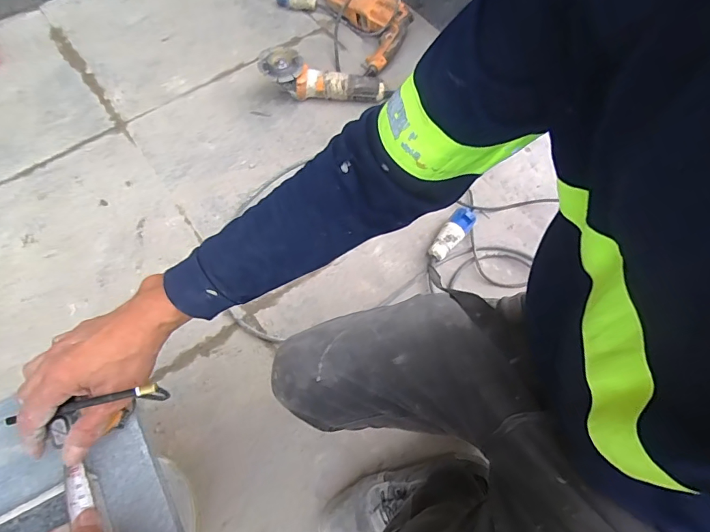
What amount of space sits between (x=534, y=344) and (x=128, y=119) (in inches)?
42.23

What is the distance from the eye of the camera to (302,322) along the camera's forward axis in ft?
2.752

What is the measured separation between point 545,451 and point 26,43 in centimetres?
153.4

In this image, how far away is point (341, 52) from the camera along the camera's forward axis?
3.952 feet

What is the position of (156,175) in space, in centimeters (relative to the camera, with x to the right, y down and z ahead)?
(-46.7, -21.2, 99.9)

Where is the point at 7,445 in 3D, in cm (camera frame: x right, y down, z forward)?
(-34.8, 17.9, 41.6)

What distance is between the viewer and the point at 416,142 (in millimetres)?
315

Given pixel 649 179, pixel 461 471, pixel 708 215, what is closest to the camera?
pixel 708 215

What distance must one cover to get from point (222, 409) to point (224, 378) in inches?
2.17

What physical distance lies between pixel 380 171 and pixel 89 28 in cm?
130.1

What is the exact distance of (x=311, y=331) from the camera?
57.7 centimetres

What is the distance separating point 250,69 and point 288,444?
37.94 inches

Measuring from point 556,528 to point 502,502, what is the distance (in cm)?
4.5

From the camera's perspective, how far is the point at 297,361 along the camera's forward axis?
1.802 ft

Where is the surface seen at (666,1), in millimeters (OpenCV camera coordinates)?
(125, -106, 176)

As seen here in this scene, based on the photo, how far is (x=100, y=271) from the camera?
0.884 metres

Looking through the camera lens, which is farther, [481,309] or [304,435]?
[304,435]

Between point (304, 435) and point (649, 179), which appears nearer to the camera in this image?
point (649, 179)

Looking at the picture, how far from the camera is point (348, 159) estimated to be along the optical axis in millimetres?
360

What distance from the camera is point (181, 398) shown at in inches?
30.58

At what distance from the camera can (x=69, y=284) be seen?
2.845 feet

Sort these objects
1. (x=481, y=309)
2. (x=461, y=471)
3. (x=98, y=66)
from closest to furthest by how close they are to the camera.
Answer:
(x=481, y=309)
(x=461, y=471)
(x=98, y=66)

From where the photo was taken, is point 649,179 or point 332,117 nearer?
point 649,179
